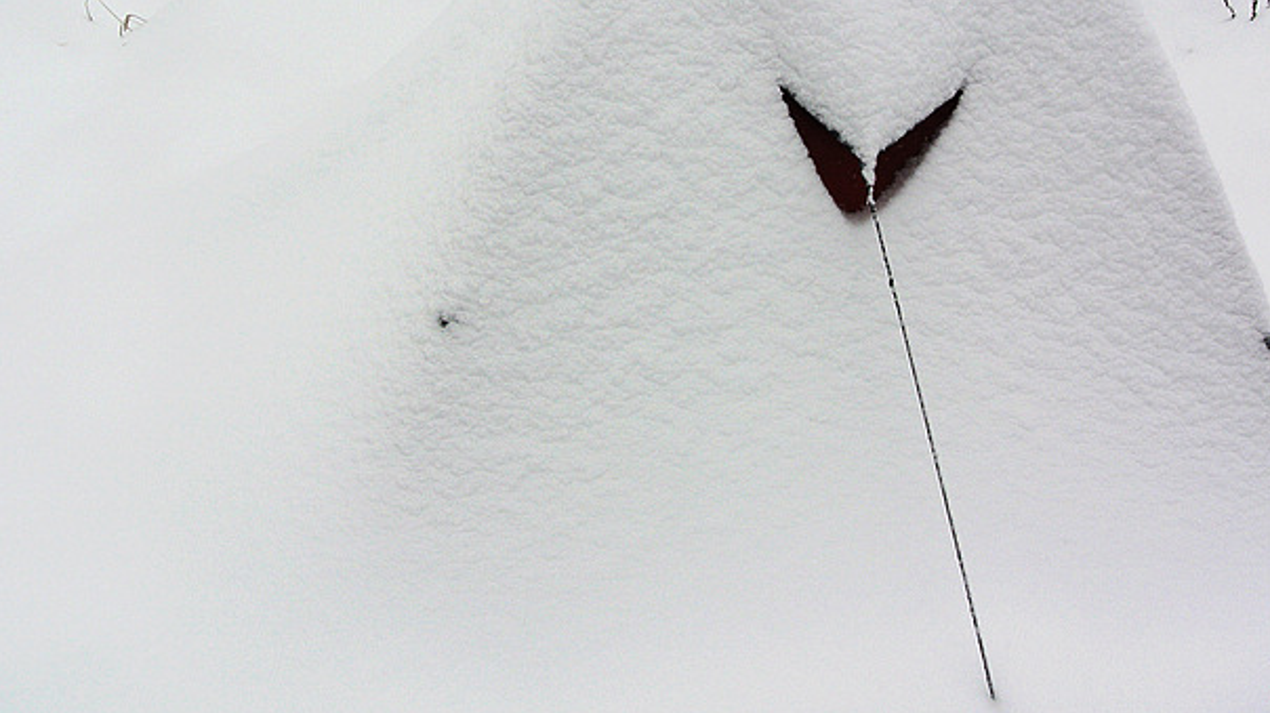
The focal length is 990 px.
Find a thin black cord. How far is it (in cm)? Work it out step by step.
Position in the image: (930, 438)
Endpoints: (871, 194), (993, 699)
Size in pixels = sqrt((993 - 871)^2 + (699 - 194)^2) = 520 px
True size ≈ 75.0 cm
Distance = focal length * true size / size in pixels = 990 * 75.0 / 520 = 142.8 cm
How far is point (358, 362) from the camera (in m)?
1.49
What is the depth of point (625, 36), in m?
1.40
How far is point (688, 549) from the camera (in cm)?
144.2
